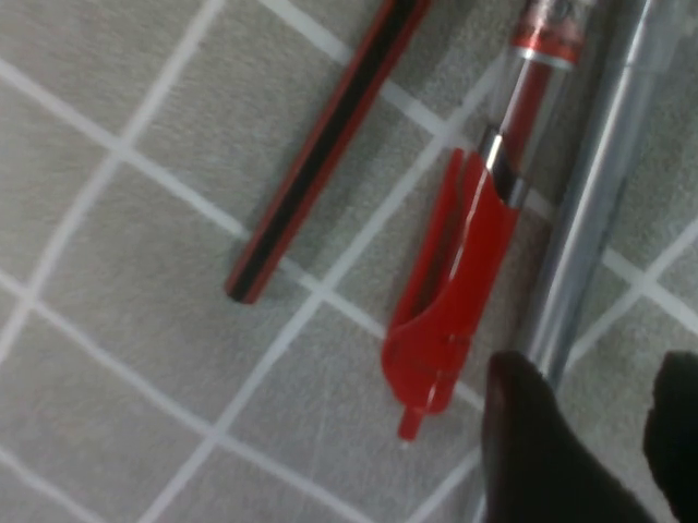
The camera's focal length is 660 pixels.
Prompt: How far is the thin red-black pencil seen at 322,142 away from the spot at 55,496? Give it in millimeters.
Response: 114 mm

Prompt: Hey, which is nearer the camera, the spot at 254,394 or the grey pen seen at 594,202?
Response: the grey pen seen at 594,202

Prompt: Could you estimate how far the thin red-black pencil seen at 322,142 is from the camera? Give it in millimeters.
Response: 132 mm

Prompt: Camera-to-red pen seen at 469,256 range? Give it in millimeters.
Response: 135 mm

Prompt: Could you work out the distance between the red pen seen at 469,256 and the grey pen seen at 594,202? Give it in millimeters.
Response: 26 mm

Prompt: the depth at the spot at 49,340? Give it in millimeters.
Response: 156 mm

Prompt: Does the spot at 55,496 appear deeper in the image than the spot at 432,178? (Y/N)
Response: Y

